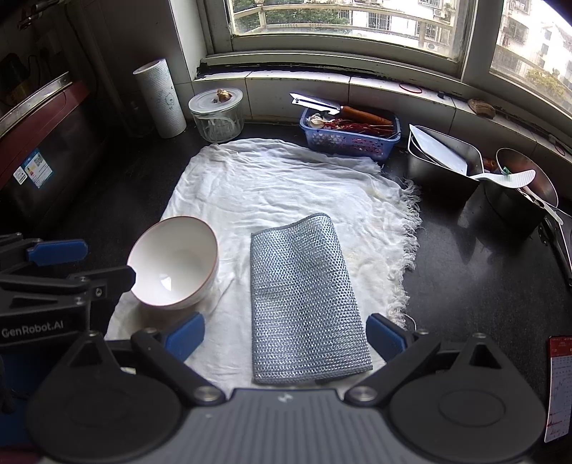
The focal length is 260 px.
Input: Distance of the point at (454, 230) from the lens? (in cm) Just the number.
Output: 33.0
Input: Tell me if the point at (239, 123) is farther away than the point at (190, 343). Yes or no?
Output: Yes.
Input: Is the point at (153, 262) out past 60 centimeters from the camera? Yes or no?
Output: No.
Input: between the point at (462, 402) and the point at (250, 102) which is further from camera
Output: point at (250, 102)
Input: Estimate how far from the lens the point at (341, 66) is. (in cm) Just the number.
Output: 40.8
